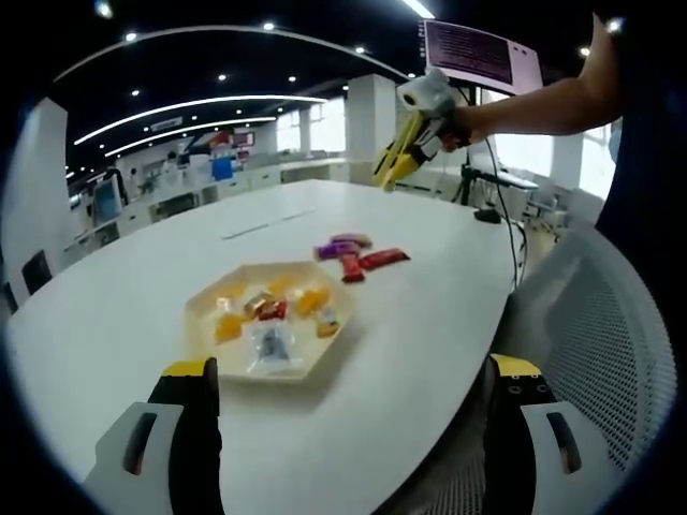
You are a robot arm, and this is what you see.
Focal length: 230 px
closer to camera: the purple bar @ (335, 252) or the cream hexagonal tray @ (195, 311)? cream hexagonal tray
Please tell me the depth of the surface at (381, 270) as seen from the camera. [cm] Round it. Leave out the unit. 37
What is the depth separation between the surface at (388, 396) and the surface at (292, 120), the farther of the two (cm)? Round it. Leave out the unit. 477
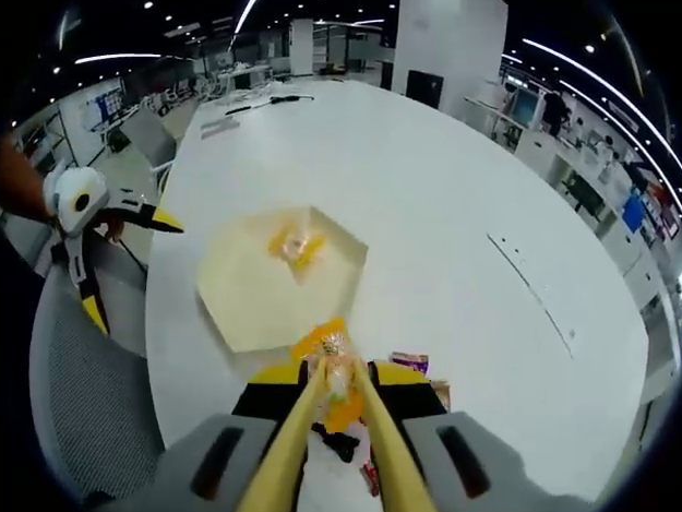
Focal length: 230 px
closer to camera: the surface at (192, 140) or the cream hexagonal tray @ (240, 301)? cream hexagonal tray @ (240, 301)
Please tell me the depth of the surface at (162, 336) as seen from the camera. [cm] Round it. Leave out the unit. 22
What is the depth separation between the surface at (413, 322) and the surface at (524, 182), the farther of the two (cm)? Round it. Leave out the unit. 28
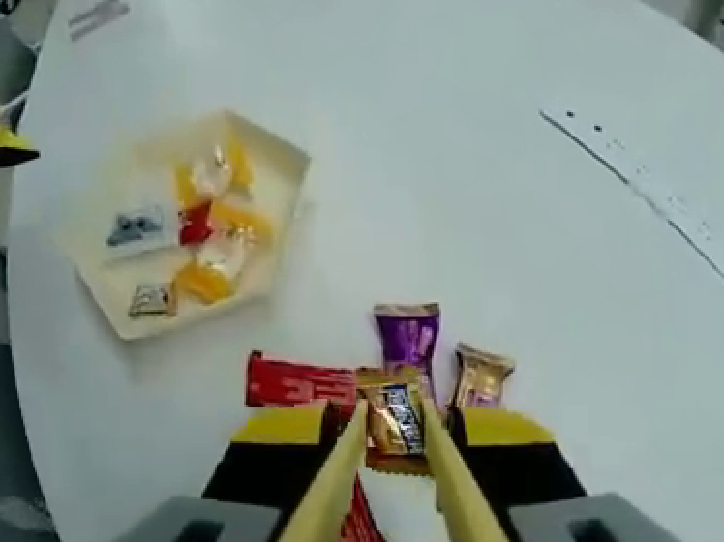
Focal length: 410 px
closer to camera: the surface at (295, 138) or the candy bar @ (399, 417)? candy bar @ (399, 417)
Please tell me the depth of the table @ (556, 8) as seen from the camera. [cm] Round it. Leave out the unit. 53
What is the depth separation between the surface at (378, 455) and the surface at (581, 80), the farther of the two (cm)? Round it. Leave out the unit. 29
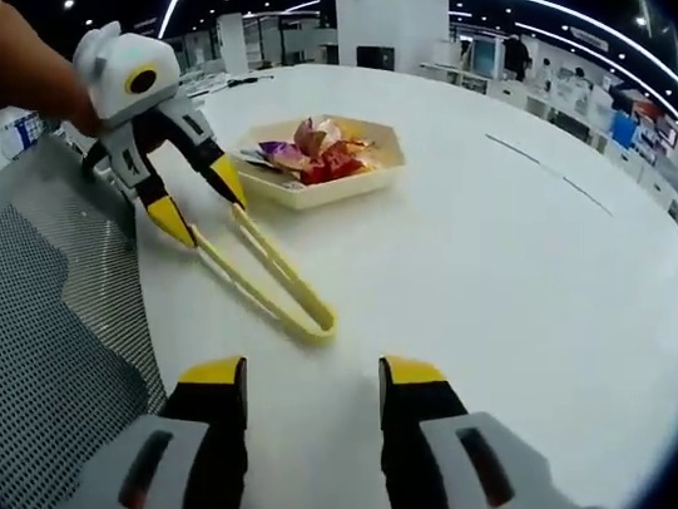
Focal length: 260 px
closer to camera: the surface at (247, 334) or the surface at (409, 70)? surface at (247, 334)
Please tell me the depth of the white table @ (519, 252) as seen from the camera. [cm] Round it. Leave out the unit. 20
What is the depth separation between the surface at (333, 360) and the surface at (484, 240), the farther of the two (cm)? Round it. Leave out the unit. 7
